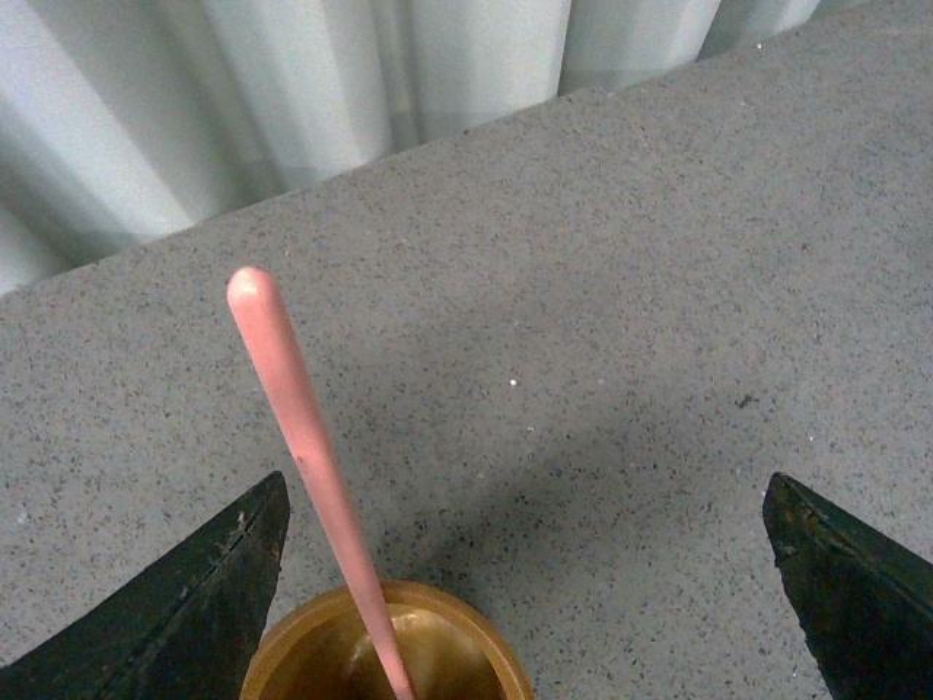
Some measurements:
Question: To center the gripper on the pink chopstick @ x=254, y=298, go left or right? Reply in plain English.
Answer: In the photo, the pink chopstick @ x=254, y=298 is found to the left of the gripper.

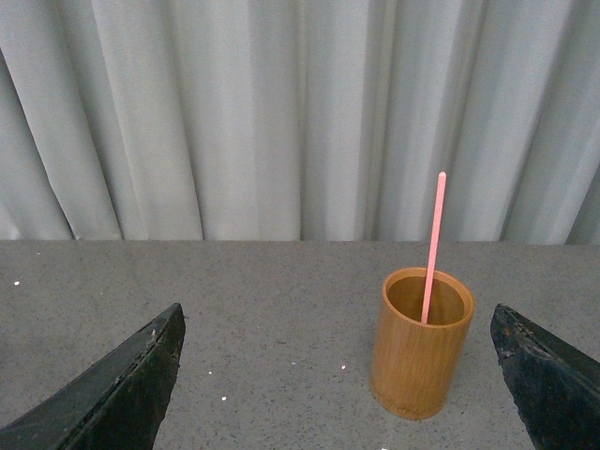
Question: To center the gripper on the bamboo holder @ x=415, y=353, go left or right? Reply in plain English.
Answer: In the photo, the bamboo holder @ x=415, y=353 is found to the right of the gripper.

